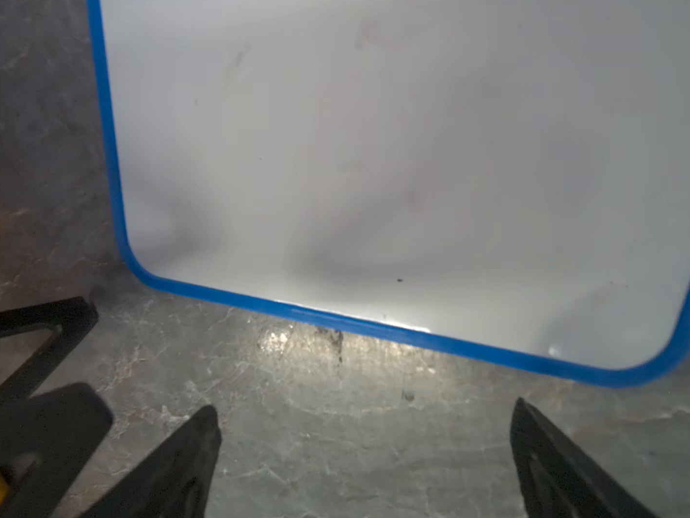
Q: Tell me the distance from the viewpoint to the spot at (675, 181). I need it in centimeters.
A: 8.5 cm
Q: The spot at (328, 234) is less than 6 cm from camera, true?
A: no
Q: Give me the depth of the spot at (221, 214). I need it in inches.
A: 5.2 in
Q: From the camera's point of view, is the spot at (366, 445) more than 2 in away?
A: yes
